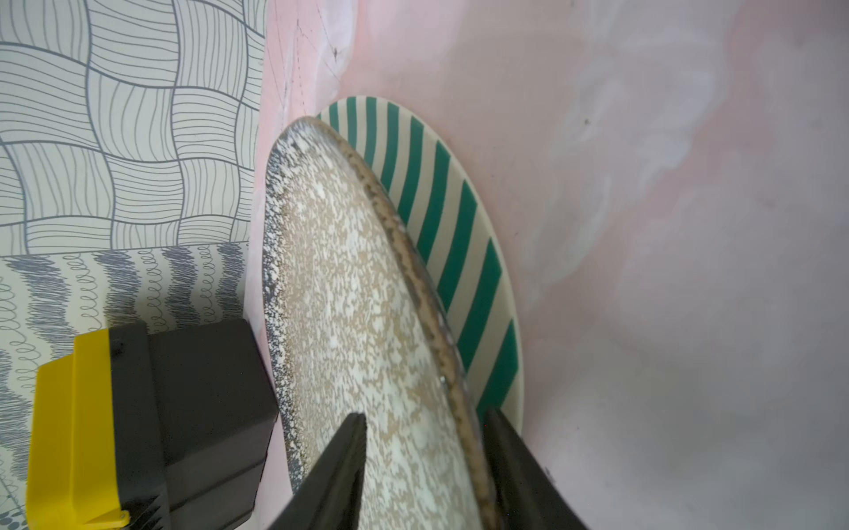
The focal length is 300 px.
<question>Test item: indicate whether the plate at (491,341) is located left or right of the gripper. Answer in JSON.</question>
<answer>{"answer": "right"}</answer>
